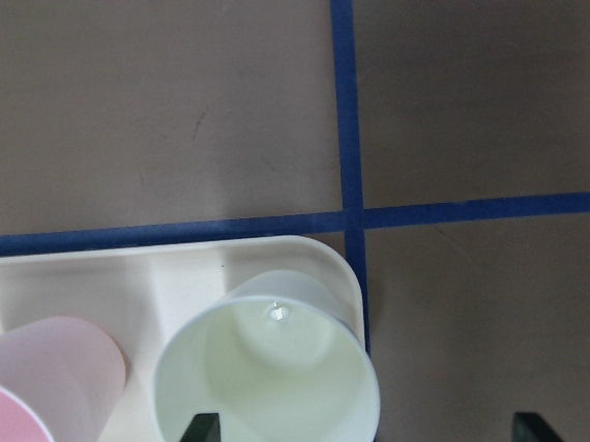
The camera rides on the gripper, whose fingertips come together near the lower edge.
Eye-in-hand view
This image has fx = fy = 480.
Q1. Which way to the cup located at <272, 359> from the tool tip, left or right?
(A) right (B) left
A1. (B)

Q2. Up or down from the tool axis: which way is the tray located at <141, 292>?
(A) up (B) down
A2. (A)

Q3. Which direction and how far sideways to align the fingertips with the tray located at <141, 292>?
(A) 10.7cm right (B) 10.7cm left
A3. (B)

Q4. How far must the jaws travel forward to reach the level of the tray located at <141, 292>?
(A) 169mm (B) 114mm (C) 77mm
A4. (C)

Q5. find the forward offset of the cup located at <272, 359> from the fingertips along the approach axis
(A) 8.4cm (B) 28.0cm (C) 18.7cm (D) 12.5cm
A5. (A)

